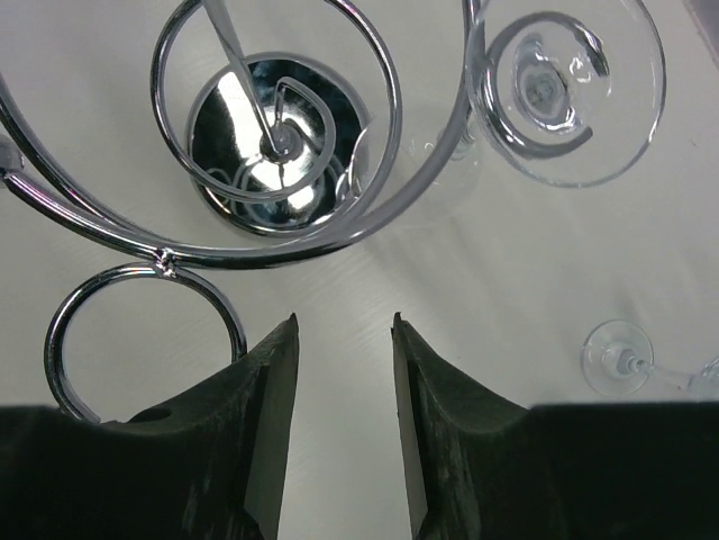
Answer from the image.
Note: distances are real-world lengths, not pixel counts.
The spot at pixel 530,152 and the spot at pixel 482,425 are 36.2 centimetres apart.
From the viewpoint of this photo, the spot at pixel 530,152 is 37.9 centimetres away.
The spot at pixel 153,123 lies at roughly 34.0 centimetres from the camera.
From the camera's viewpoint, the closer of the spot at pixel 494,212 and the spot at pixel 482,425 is the spot at pixel 482,425.
